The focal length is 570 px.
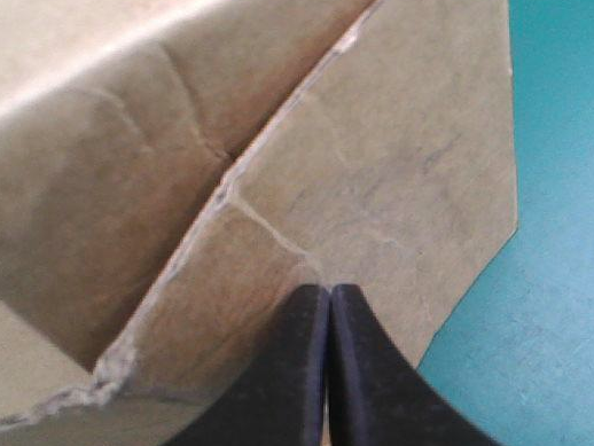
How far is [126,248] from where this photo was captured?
0.089m

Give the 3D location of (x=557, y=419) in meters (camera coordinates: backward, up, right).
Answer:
(-0.220, -0.074, 0.099)

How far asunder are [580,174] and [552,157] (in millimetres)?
14

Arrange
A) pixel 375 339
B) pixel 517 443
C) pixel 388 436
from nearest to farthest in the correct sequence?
pixel 388 436 < pixel 375 339 < pixel 517 443

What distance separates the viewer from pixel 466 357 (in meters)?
0.238

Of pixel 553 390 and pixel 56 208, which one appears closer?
pixel 56 208

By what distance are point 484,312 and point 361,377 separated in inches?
6.78

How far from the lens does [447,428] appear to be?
0.072m

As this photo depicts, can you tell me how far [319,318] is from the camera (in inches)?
4.04

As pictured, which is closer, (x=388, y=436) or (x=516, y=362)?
(x=388, y=436)

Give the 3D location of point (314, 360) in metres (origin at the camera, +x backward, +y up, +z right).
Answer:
(-0.090, -0.021, 0.003)

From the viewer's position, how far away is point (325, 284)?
132 mm

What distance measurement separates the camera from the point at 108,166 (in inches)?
3.16

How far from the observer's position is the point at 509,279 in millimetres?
242

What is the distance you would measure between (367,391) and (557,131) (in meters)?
0.215

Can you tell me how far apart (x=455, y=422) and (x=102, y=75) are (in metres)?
0.063

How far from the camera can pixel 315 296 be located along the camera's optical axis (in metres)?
0.112

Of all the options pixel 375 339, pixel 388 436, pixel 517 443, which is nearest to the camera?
pixel 388 436

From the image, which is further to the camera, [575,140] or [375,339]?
[575,140]

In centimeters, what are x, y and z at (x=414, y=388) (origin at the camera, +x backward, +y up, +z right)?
(-8.2, -2.3, 1.7)

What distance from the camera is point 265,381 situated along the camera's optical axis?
8.4 cm

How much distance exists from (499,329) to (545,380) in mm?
25
